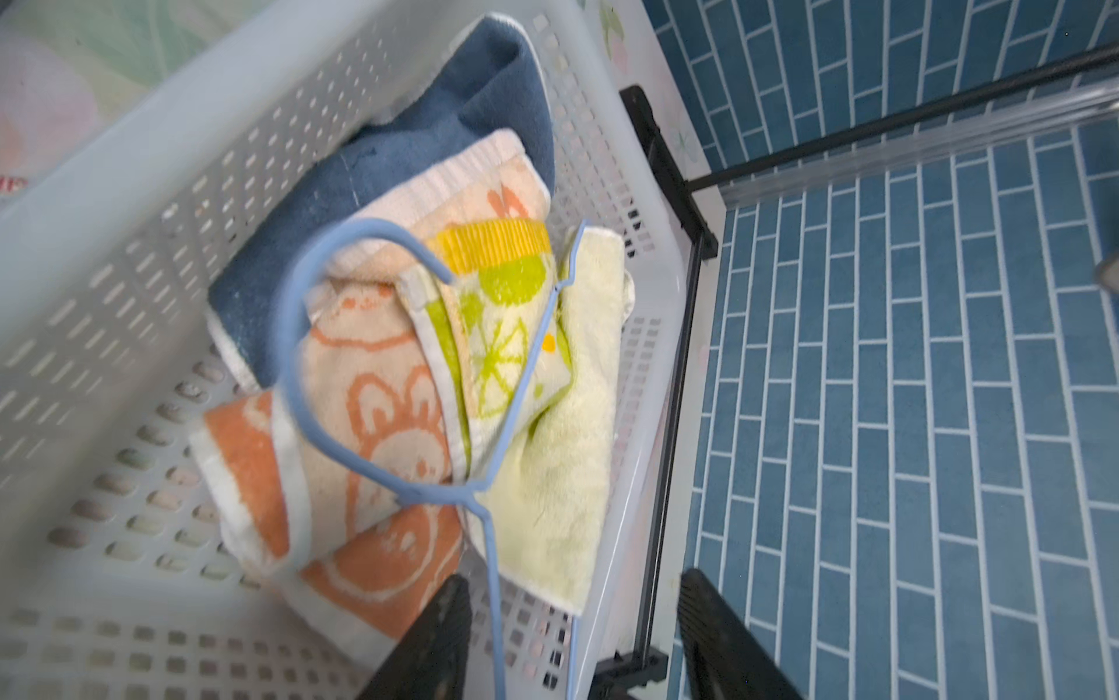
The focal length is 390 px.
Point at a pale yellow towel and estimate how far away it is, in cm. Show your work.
Pixel: (563, 425)
Edges: (523, 587), (601, 228)
Span in the image = √((601 - 523)² + (587 - 228)²) = 367 px
Real span ≈ 23.0 cm
Depth = focal length × real span / span in the image = 390 × 23.0 / 367 = 24.4 cm
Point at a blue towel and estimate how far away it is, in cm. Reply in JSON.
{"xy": [424, 140], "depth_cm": 21.0}
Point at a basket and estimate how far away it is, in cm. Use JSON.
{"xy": [120, 243], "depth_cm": 9.4}
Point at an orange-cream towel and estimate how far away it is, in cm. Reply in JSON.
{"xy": [365, 410], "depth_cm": 15.1}
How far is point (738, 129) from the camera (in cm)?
69.9
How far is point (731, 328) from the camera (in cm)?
74.4
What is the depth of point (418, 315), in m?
0.164
